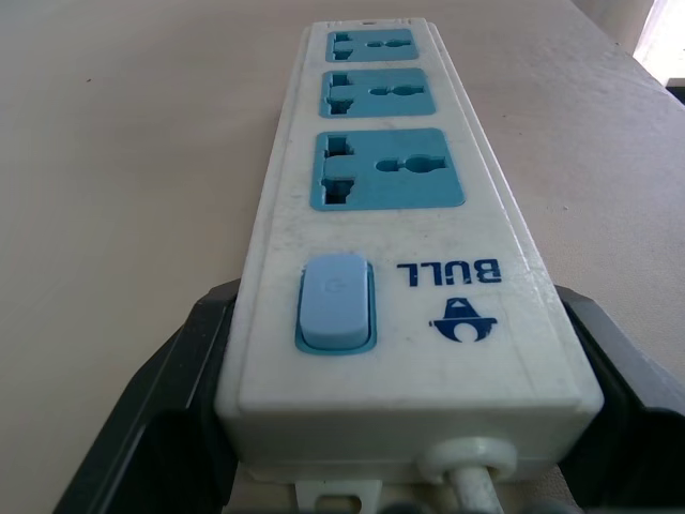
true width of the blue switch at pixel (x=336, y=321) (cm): 1.2
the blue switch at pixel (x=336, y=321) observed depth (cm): 6.6
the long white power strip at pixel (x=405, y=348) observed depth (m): 0.065
